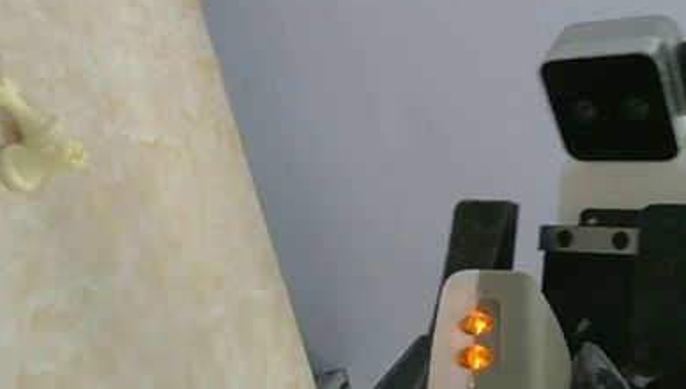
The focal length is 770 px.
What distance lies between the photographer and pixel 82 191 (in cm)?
48.7

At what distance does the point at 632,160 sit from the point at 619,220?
0.067 feet

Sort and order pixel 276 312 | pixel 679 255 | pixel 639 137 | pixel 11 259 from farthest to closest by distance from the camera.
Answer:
pixel 276 312 → pixel 11 259 → pixel 639 137 → pixel 679 255

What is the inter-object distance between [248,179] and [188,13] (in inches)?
5.78

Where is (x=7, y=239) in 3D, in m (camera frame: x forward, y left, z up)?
(0.421, 0.163, -0.024)

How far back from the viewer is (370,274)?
77.8 centimetres

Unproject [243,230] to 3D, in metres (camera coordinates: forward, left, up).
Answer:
(0.682, 0.081, -0.032)

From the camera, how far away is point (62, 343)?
1.422ft

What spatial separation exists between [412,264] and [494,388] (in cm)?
66.8

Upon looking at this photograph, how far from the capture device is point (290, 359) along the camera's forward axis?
2.296 feet

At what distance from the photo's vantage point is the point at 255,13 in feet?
2.506

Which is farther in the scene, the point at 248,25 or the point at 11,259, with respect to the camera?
the point at 248,25

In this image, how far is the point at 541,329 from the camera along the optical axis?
4.39 inches

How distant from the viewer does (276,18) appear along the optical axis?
0.760 metres

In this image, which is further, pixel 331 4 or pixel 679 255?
pixel 331 4

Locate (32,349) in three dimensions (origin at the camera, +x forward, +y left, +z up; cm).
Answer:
(41.3, 15.1, -7.8)

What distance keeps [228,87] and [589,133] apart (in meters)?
0.574

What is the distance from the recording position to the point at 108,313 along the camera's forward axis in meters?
0.477

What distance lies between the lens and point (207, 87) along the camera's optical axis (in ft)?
2.272

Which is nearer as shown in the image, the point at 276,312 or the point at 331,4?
the point at 276,312

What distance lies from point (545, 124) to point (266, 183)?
279mm

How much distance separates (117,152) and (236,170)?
175 millimetres

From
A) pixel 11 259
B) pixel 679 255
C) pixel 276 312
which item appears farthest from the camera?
pixel 276 312
